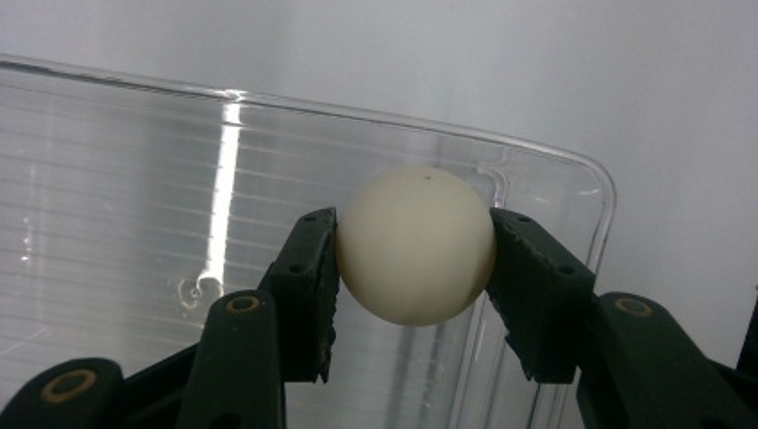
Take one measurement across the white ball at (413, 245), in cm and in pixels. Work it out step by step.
True span ≈ 3.4 cm
Edge pixels: (336, 245), (494, 245)
Apparent span = 494 - 336 = 158 px
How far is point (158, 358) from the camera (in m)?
0.188
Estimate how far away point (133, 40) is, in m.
0.165
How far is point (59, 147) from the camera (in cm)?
17.2
